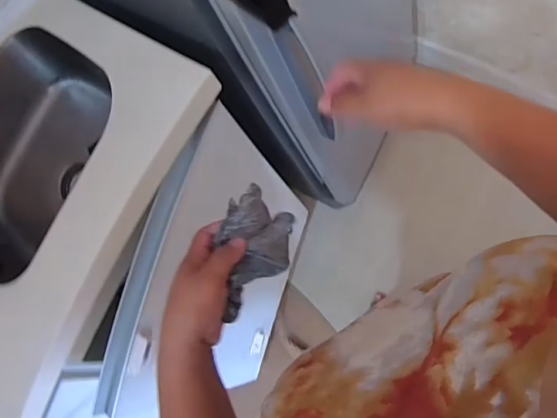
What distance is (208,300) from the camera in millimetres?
426

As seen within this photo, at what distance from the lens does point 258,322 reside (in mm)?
1173

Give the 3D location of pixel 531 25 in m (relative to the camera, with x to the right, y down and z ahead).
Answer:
(0.644, -0.463, 1.030)

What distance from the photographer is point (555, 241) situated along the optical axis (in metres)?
0.25

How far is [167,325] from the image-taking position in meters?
0.43

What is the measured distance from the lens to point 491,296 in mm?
248

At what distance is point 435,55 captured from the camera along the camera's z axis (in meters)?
1.42

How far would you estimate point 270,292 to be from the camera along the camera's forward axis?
1.21 meters

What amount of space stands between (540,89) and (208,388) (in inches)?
50.04

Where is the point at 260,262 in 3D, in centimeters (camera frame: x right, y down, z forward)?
(-1.9, 5.4, 48.0)

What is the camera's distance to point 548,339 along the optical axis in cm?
20.1

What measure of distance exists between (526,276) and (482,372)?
0.06 metres

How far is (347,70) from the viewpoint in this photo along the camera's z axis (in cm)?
42.5

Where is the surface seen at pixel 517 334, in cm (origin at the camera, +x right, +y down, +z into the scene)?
(11.6, 6.9, 21.5)
